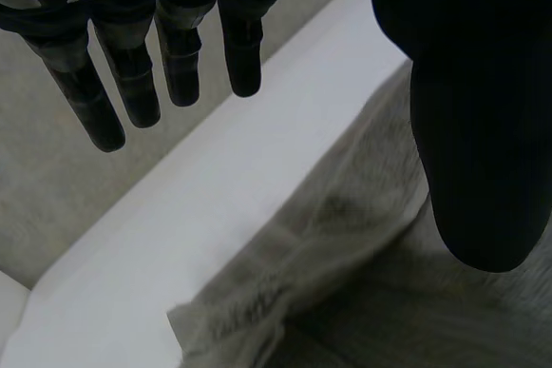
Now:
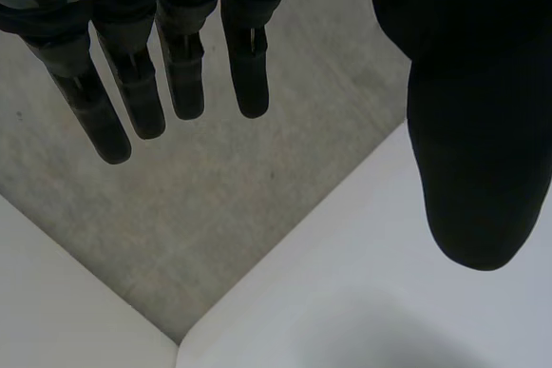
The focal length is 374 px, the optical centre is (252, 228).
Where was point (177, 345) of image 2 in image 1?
[28, 290]
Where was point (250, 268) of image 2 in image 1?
[114, 203]
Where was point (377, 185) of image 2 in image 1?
[240, 110]
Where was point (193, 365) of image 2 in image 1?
[43, 303]
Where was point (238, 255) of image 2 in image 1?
[100, 188]
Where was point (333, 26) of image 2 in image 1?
out of view
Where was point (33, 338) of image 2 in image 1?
out of view
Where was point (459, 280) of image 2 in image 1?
[296, 175]
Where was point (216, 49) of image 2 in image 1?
out of view
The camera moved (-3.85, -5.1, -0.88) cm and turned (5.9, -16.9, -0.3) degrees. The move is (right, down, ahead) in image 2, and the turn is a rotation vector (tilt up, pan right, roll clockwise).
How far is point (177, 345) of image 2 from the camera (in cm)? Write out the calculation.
In image 1: (28, 290)
Lens distortion: small
Without the rotation = (28, 290) rotated by (-5.9, 16.9, 0.3) degrees = (155, 320)
Shift in y = 320 - 345 = -25 px
Pixels from centre = 320 - 228 = 92 px
Depth = (focal length · move down - pixels from centre · move ahead) / shift = (374 · (-5.1) - 92 · (-0.88)) / (-25) = (-1907.4 - (-80.96)) / (-25) = -1826.44 / (-25) = 73.1 cm
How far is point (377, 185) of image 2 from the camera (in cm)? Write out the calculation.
In image 1: (240, 110)
Lens distortion: small
Without the rotation = (240, 110) rotated by (-5.9, 16.9, 0.3) degrees = (352, 148)
Shift in y = 148 - 185 = -37 px
Pixels from centre = 148 - 228 = -80 px
Depth = (focal length · move down - pixels from centre · move ahead) / shift = (374 · (-5.1) - (-80) · (-0.88)) / (-37) = (-1907.4 - 70.4) / (-37) = -1977.8 / (-37) = 53.5 cm
